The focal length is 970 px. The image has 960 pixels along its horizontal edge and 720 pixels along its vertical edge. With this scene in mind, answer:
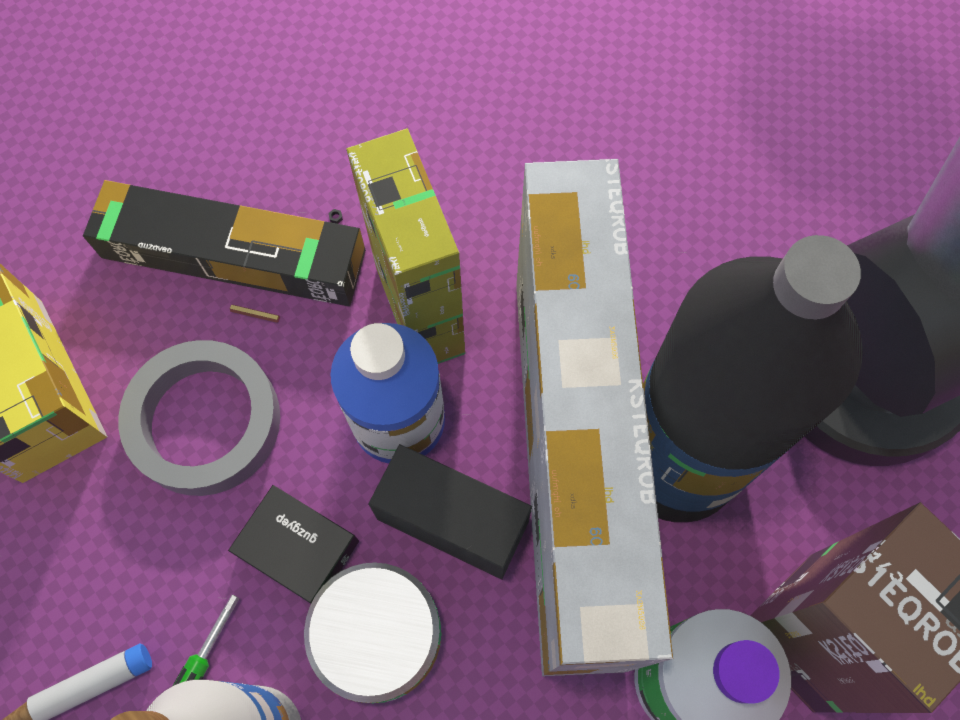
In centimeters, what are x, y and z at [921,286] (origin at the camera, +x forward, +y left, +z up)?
(51.0, -23.2, 3.9)

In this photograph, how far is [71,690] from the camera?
2.003 feet

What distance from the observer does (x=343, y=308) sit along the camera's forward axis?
0.717 metres

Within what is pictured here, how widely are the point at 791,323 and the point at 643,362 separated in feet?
0.988

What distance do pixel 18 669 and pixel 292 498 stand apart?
0.683 feet

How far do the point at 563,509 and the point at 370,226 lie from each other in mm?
228

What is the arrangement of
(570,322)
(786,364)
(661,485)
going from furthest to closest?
(661,485) > (570,322) > (786,364)

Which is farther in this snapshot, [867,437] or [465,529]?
[867,437]

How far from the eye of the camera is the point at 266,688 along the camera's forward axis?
60.1 centimetres

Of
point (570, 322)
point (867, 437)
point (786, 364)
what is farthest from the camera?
point (867, 437)

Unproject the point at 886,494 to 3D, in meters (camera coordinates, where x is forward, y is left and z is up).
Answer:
(0.667, -0.280, -0.093)

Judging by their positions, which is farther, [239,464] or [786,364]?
[239,464]

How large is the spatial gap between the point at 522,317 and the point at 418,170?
140mm

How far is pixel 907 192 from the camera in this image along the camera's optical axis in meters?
0.747

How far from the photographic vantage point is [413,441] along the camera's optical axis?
633 millimetres

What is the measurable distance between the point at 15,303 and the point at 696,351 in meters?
0.451

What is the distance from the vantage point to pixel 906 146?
0.761 metres

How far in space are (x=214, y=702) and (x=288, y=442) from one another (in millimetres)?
234

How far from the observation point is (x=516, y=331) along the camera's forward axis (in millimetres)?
710

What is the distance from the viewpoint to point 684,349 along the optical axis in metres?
0.452

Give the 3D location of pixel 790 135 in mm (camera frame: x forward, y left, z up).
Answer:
(765, -245, 177)

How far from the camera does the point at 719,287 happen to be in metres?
0.442

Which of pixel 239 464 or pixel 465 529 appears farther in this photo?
pixel 239 464
